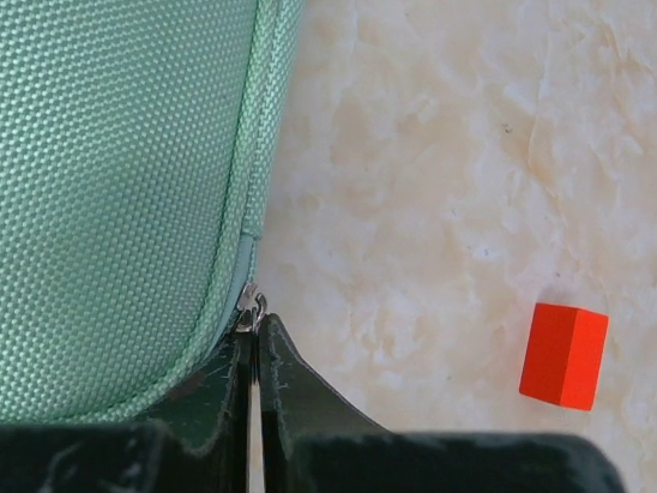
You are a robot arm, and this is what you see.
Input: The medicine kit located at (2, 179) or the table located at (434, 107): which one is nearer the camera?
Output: medicine kit
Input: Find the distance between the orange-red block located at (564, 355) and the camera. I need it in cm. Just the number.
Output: 27.3
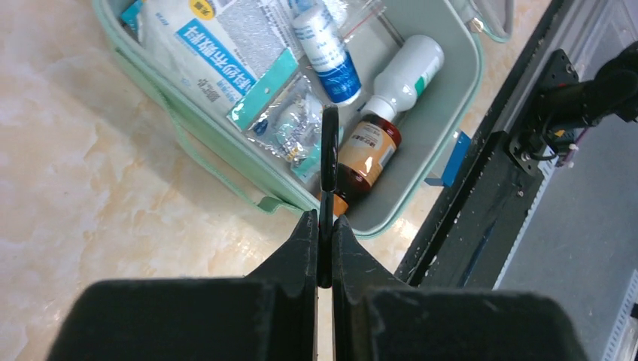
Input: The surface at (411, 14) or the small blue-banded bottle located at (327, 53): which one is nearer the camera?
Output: small blue-banded bottle located at (327, 53)
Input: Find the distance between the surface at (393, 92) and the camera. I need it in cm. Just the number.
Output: 30.3
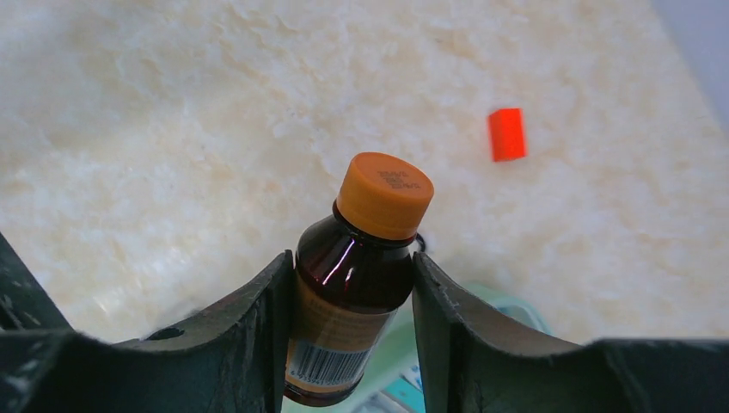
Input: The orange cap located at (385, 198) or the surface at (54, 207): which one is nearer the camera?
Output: orange cap located at (385, 198)
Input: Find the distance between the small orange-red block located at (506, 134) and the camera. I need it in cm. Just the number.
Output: 37.3
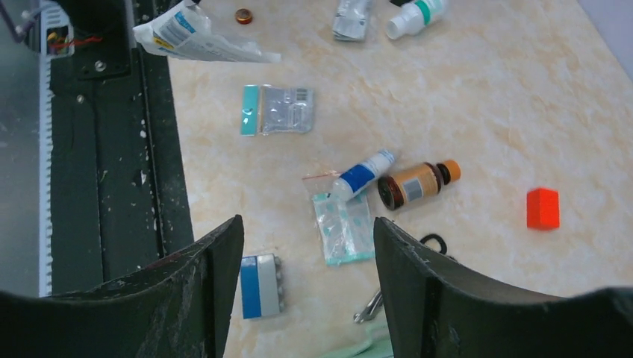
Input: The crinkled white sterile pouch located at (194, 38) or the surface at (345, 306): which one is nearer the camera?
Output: crinkled white sterile pouch located at (194, 38)
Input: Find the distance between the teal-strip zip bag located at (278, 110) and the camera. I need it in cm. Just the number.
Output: 44.0
